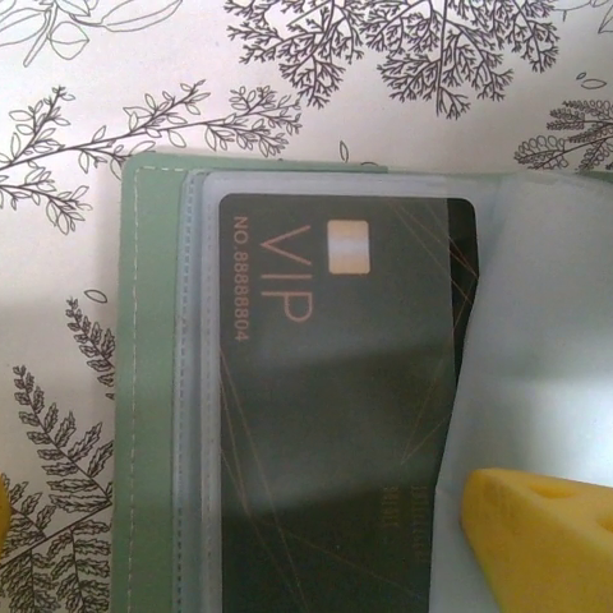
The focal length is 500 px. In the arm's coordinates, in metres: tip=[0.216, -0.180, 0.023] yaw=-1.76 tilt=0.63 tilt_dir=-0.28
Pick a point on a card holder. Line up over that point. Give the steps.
Card holder: at (150, 385)
Spot straight below the gripper: (251, 487)
Gap right in the image ≈ -0.021 m
Gap up in the image ≈ 0.019 m
Image right, in the arm's axes = (cos(yaw), sin(yaw)) = (cos(-1.76), sin(-1.76)) = (-0.188, -0.982)
Image up, in the arm's axes = (-sin(yaw), cos(yaw)) = (0.982, -0.188)
Move = gap right × image right + gap up × image up = -0.021 × (-0.188, -0.982) + 0.019 × (0.982, -0.188) = (0.023, 0.017) m
Goal = tip + move = (0.216, -0.180) + (0.023, 0.017) = (0.239, -0.163) m
Length of the move = √(0.023² + 0.017²) = 0.029 m
Already lined up (within 0.02 m)? 0.029 ≥ 0.02, so no
